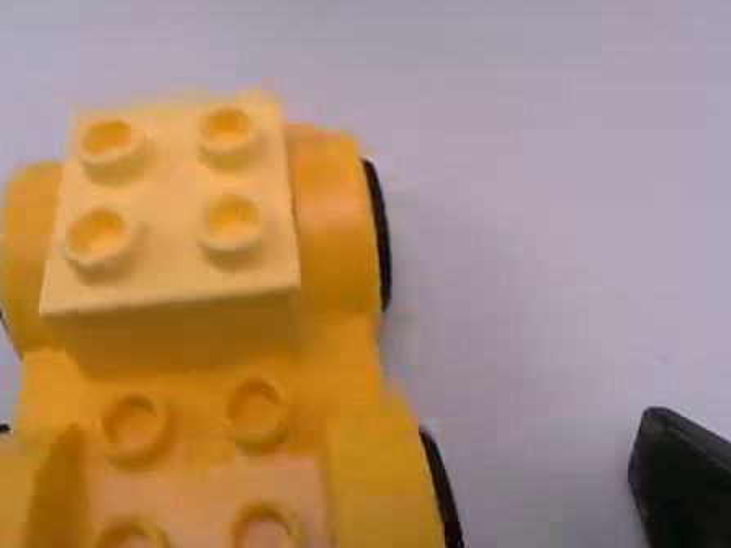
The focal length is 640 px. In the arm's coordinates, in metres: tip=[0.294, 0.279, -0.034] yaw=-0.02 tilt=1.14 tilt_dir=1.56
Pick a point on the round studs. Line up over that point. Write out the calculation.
Round studs: at (259, 413)
Where the gripper would land: (320, 450)
Gap right in the picture ~ -0.008 m
Gap up in the picture ~ 0.002 m
Picture right, in the arm's axes = (cos(yaw), sin(yaw)) = (cos(-0.02), sin(-0.02)) = (1.000, -0.020)
Picture up, in the arm's axes = (-sin(yaw), cos(yaw)) = (0.020, 1.000)
Move = gap right * picture right + gap up * picture up = -0.008 * (1.000, -0.020) + 0.002 * (0.020, 1.000) = (-0.008, 0.002) m
Target = tip + move = (0.294, 0.279) + (-0.008, 0.002) = (0.286, 0.281) m
Length of the move = sqrt((-0.008)**2 + 0.002**2) = 0.008 m
Lined up before moving (within 0.02 m)? 0.008 < 0.02, so yes
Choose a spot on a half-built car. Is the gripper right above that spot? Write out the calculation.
Half-built car: at (200, 355)
Where the gripper would land: (320, 450)
Gap right in the picture ~ -0.016 m
Gap up in the picture ~ 0.010 m
Picture right, in the arm's axes = (cos(yaw), sin(yaw)) = (cos(-0.02), sin(-0.02)) = (1.000, -0.020)
Picture up, in the arm's axes = (-sin(yaw), cos(yaw)) = (0.020, 1.000)
Move = gap right * picture right + gap up * picture up = -0.016 * (1.000, -0.020) + 0.010 * (0.020, 1.000) = (-0.016, 0.010) m
Target = tip + move = (0.294, 0.279) + (-0.016, 0.010) = (0.278, 0.289) m
Length of the move = sqrt((-0.016)**2 + 0.010**2) = 0.019 m
Lined up (within 0.02 m)? 0.019 < 0.02, so yes
